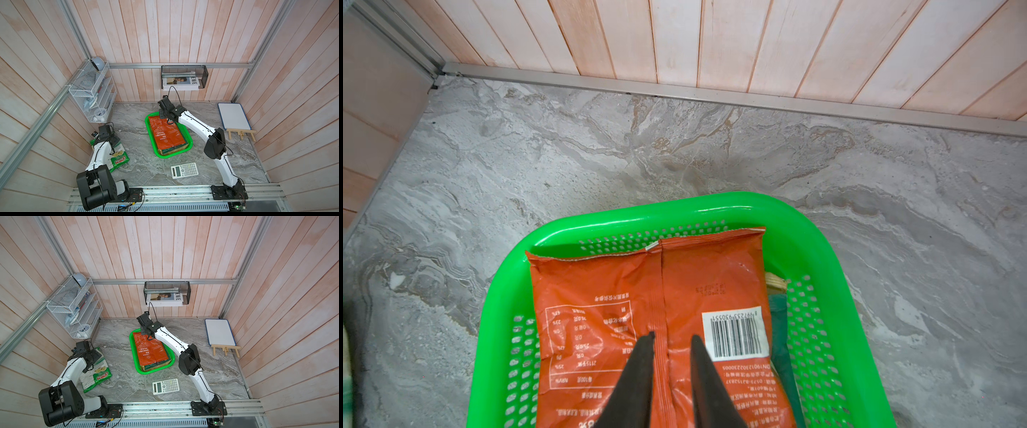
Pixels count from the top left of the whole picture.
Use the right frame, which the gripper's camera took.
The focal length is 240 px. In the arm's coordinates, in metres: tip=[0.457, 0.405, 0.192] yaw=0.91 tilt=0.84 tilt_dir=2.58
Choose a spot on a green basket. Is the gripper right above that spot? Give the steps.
Green basket: pixel (639, 219)
Where the gripper would land: (686, 331)
Gap right in the image ≈ -0.037 m
Gap up in the image ≈ 0.079 m
Image right, in the arm's axes = (cos(yaw), sin(yaw)) = (cos(0.91), sin(0.91)) = (0.614, 0.790)
Image up, in the arm's axes = (-sin(yaw), cos(yaw)) = (-0.790, 0.614)
Move = gap right × image right + gap up × image up = -0.037 × (0.614, 0.790) + 0.079 × (-0.790, 0.614) = (-0.085, 0.019) m
New position = tip + move = (0.457, 0.405) + (-0.085, 0.019) = (0.372, 0.424) m
Distance to move = √((-0.085)² + 0.019²) = 0.087 m
Lined up (within 0.02 m)? 0.087 ≥ 0.02, so no
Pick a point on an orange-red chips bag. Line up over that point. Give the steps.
Orange-red chips bag: pixel (639, 288)
Where the gripper would land: (686, 331)
Gap right in the image ≈ -0.036 m
Gap up in the image ≈ 0.028 m
Image right, in the arm's axes = (cos(yaw), sin(yaw)) = (cos(0.91), sin(0.91)) = (0.614, 0.790)
Image up, in the arm's axes = (-sin(yaw), cos(yaw)) = (-0.790, 0.614)
Move = gap right × image right + gap up × image up = -0.036 × (0.614, 0.790) + 0.028 × (-0.790, 0.614) = (-0.044, -0.011) m
New position = tip + move = (0.457, 0.405) + (-0.044, -0.011) = (0.413, 0.394) m
Distance to move = √((-0.044)² + (-0.011)²) = 0.045 m
Lined up before the move (within 0.02 m)? 0.045 ≥ 0.02, so no
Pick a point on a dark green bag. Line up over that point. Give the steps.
Dark green bag: pixel (780, 333)
Where the gripper would land: (686, 331)
Gap right in the image ≈ 0.080 m
Gap up in the image ≈ -0.001 m
Image right, in the arm's axes = (cos(yaw), sin(yaw)) = (cos(0.91), sin(0.91)) = (0.614, 0.790)
Image up, in the arm's axes = (-sin(yaw), cos(yaw)) = (-0.790, 0.614)
Move = gap right × image right + gap up × image up = 0.080 × (0.614, 0.790) + (-0.001) × (-0.790, 0.614) = (0.050, 0.063) m
New position = tip + move = (0.457, 0.405) + (0.050, 0.063) = (0.507, 0.468) m
Distance to move = √(0.050² + 0.063²) = 0.080 m
Lined up before the move (within 0.02 m)? 0.080 ≥ 0.02, so no
